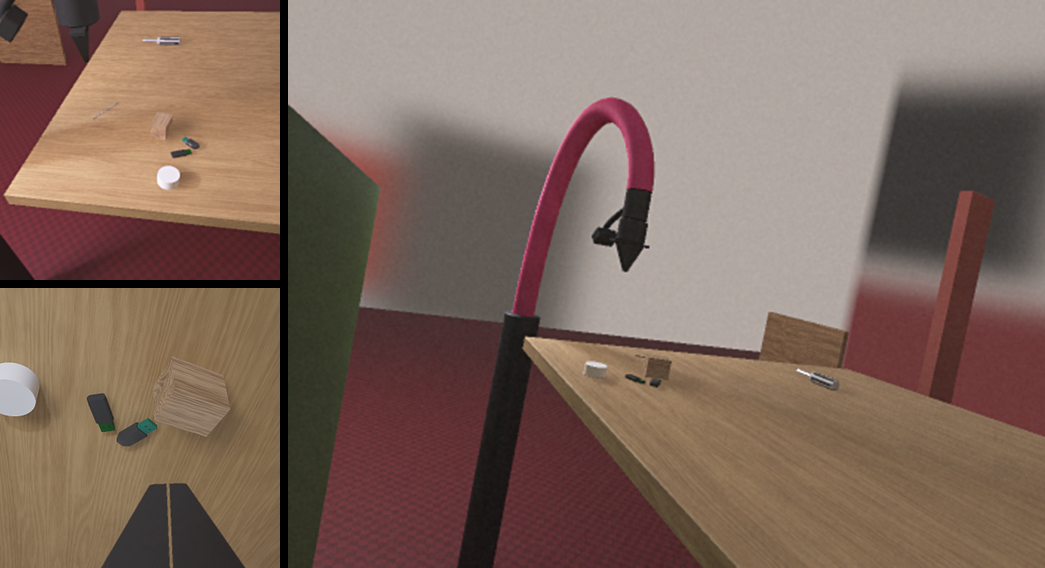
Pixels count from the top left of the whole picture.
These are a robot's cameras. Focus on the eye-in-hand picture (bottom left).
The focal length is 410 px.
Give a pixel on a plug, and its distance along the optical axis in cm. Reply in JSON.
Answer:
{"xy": [101, 411], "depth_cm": 33.3}

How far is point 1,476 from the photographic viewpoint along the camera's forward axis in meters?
0.41

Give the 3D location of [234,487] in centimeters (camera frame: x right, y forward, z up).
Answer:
(10.1, 43.0, -6.3)

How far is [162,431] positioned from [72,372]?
0.10 metres

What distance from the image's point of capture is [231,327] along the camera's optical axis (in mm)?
281

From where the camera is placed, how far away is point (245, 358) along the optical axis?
0.987 feet

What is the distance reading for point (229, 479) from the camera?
1.371 ft

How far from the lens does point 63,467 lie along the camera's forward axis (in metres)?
0.40

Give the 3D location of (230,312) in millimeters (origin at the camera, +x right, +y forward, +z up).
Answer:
(61, 272, 78)

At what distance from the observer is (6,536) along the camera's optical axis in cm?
50.5

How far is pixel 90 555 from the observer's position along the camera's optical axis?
1.797ft

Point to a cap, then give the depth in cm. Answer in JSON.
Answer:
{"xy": [11, 389], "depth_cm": 29.9}

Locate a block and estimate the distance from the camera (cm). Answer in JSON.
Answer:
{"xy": [190, 398], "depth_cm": 28.0}

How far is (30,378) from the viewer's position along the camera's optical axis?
1.001ft
